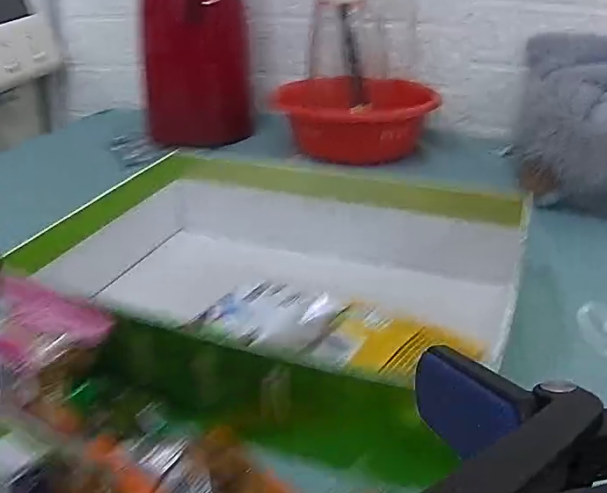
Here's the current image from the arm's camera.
Prompt: Does the spot at (318, 373) appear deeper in the image than the spot at (246, 121)?
(1) No (2) Yes
Response: (1) No

Prompt: Give me the depth of the spot at (559, 329).
(1) 40.2 cm (2) 70.3 cm
Response: (1) 40.2 cm

Prompt: Farther one, the spot at (104, 126) or the spot at (141, 346)?
(1) the spot at (141, 346) (2) the spot at (104, 126)
Response: (2) the spot at (104, 126)

Prompt: Along the viewing direction, how far away is the spot at (56, 141)?
(1) 77.9 cm (2) 133.0 cm (3) 227.1 cm (4) 388.0 cm
Response: (1) 77.9 cm

